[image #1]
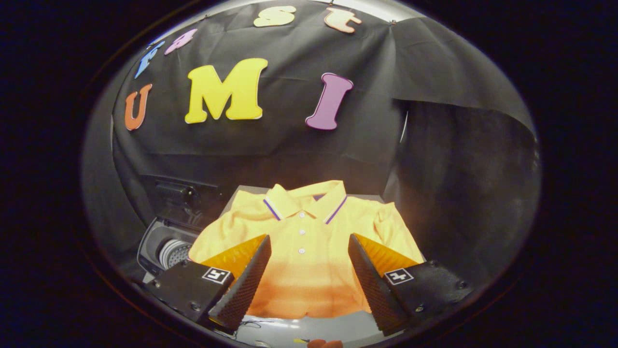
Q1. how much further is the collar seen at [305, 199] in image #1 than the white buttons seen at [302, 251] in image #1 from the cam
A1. The collar seen at [305, 199] in image #1 is farther by 108 mm.

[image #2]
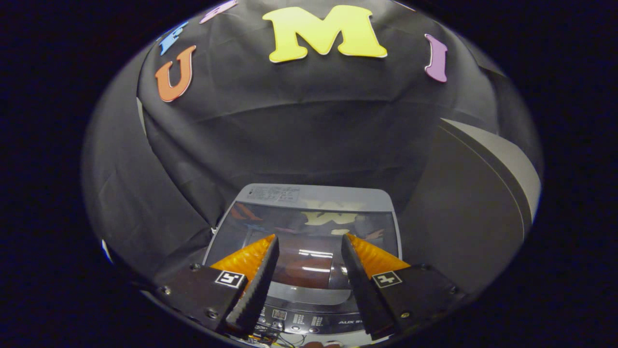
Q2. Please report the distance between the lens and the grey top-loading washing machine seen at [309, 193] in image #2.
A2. I'd estimate 334 mm.

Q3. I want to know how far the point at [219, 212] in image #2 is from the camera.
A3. It's 954 mm away.

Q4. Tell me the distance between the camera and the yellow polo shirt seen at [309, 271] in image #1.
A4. Roughly 146 mm.

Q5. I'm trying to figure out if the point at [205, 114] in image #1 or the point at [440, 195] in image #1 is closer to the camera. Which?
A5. Going with the point at [440, 195] in image #1.

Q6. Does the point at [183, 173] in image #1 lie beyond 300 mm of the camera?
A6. yes

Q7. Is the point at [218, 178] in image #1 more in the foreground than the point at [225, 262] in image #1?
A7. no

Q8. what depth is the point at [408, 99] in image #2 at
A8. About 386 mm from the camera.

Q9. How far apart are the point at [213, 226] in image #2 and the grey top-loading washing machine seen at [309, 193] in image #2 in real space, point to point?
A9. Straight line: 1040 mm.

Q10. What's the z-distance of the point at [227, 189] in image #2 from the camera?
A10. Depth: 823 mm.

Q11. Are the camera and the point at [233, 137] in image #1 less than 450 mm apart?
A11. no

